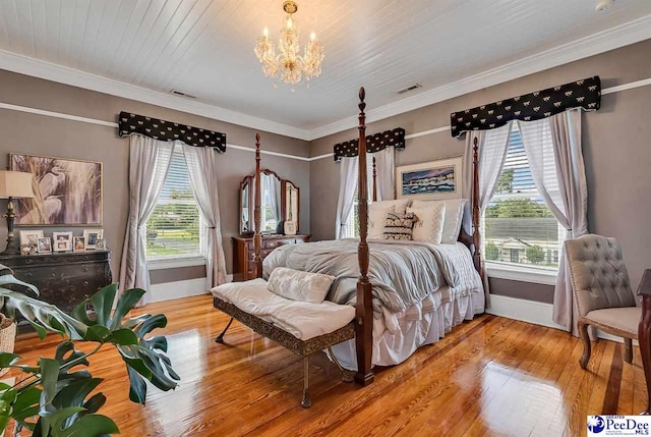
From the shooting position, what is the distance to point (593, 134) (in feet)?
9.89

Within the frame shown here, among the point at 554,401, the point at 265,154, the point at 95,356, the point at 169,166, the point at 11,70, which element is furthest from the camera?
the point at 265,154

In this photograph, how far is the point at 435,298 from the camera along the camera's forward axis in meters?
2.94

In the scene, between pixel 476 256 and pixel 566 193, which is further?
pixel 476 256

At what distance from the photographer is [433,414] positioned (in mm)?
1887

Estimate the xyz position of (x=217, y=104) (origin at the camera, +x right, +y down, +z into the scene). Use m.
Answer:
(-1.60, -1.69, 4.69)

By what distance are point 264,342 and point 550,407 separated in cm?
219

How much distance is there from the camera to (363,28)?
2.81 m

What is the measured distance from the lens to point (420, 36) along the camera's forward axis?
294 cm

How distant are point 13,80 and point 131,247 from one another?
2.10 m

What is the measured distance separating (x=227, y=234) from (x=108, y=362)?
2.61 m

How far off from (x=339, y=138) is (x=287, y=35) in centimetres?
319

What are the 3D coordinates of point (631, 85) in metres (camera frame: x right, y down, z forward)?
(2.73, -1.19, 2.83)

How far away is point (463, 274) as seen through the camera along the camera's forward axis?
3361mm

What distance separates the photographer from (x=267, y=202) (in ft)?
17.7

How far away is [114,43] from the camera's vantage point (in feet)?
9.94

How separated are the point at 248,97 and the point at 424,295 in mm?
3466

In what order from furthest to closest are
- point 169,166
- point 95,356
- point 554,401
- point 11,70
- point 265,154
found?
1. point 265,154
2. point 169,166
3. point 11,70
4. point 95,356
5. point 554,401

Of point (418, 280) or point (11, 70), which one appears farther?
point (11, 70)

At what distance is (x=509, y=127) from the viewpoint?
140 inches

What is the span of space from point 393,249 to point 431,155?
6.25 ft

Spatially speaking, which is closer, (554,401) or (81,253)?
(554,401)

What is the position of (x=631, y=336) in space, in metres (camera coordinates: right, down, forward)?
(1.94, 0.75, 2.01)
